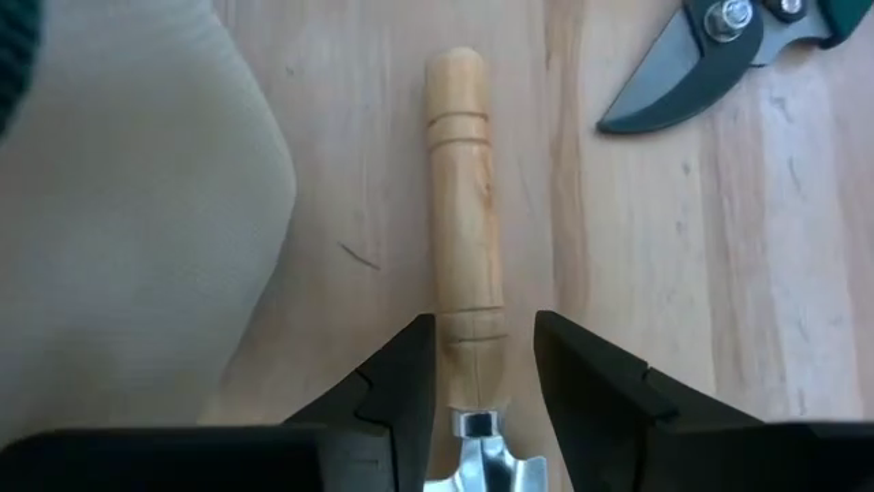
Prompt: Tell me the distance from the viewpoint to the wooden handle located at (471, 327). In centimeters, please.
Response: 10.5 centimeters, roughly.

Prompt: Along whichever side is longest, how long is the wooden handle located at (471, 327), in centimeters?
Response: I make the wooden handle located at (471, 327) about 8.9 centimeters.

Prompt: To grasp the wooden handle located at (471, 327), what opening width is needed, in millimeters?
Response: About 16 millimeters across.

